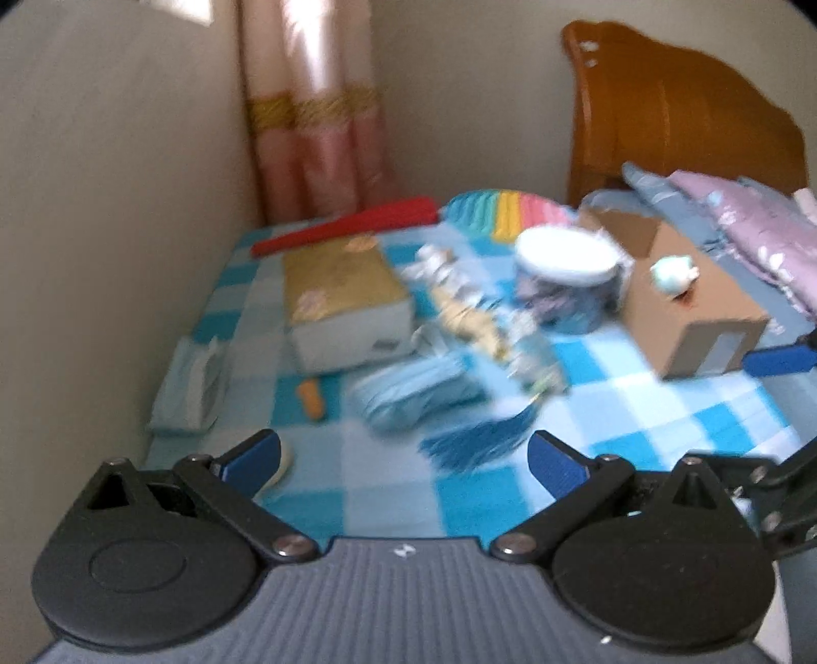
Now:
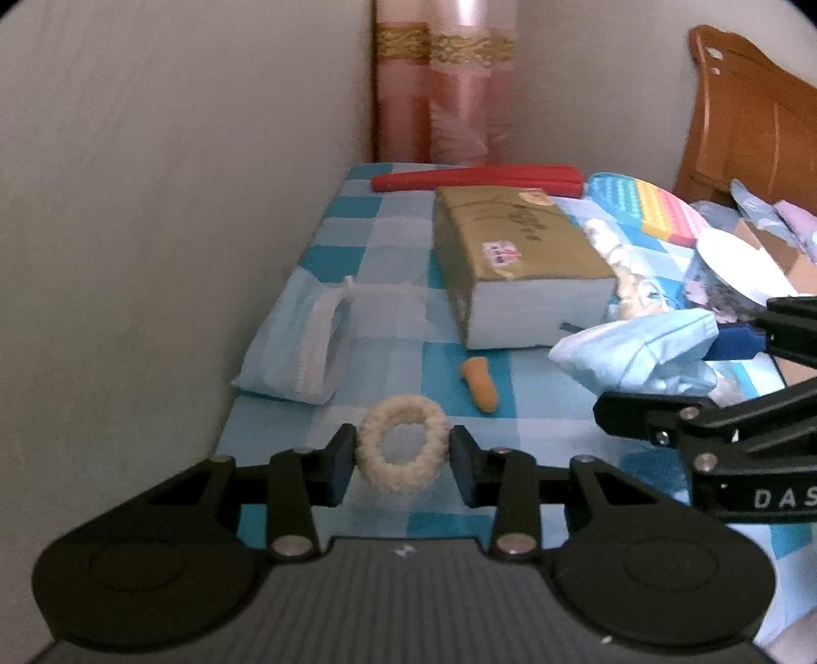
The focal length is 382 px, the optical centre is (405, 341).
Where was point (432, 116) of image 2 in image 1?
[306, 175]
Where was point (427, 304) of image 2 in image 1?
[281, 344]
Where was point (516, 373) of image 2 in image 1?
[343, 386]
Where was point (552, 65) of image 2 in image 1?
[429, 94]
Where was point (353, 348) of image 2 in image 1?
[228, 389]
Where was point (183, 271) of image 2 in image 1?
[101, 353]
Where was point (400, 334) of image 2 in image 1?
[261, 374]
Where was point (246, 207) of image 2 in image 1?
[140, 299]
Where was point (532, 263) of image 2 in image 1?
[334, 304]
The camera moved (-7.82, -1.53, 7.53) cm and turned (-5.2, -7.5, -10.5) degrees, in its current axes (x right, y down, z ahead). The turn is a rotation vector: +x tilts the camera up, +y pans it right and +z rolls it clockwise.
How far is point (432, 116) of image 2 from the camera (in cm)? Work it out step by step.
Match in image 1: (306, 175)
Lens distortion: too large to triangulate
Estimated depth ~ 52.3 cm
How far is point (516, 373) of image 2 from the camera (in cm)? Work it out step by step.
Match in image 1: (343, 386)
Lens distortion: small
With the camera's turn undone = (343, 386) rotated by (5.2, 7.5, 10.5) degrees = (390, 344)
Parallax in x = 390 - 516 = -126 px
Pixels from centre = 390 - 405 = -15 px
Depth = (focal length * move right - pixels from centre * move ahead) / parallax = (382 * (-7.82) - (-15) * 7.53) / (-126) = (-2987.24 - (-112.95)) / (-126) = -2874.29 / (-126) = 22.8 cm
